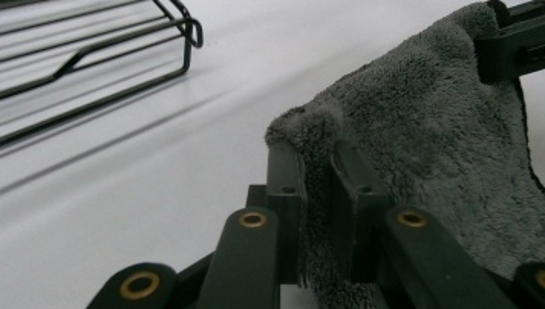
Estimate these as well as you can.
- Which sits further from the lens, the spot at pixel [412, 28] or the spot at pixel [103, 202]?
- The spot at pixel [412, 28] is more distant.
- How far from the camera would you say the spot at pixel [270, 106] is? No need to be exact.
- I'd estimate 22 centimeters.
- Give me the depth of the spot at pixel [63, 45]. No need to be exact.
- The camera is 21 centimeters from the spot at pixel [63, 45].
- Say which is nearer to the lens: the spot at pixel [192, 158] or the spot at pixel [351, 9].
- It's the spot at pixel [192, 158].
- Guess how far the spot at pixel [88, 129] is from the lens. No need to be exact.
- Looks like 18 centimeters.
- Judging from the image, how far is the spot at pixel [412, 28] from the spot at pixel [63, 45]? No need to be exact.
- Close to 29 centimeters.
